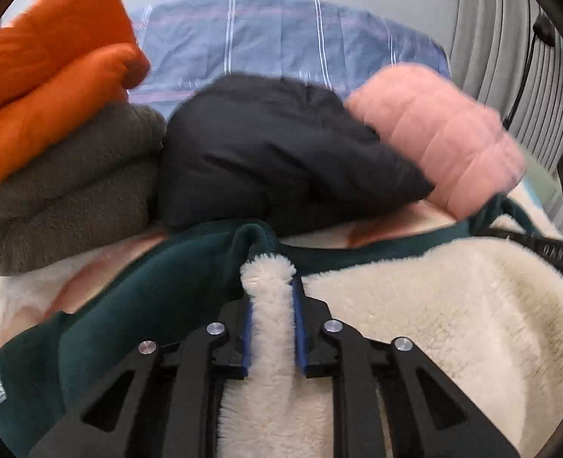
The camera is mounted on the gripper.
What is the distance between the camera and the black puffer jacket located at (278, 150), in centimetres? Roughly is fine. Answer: ~13 centimetres
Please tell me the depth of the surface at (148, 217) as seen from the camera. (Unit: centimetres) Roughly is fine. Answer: ~17 centimetres
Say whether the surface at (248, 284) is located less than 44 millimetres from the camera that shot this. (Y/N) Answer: N
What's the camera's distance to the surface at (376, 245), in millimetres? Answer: ~153 millimetres
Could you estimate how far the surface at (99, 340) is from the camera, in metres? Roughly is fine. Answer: ~0.07 metres
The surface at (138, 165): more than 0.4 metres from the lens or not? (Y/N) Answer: N
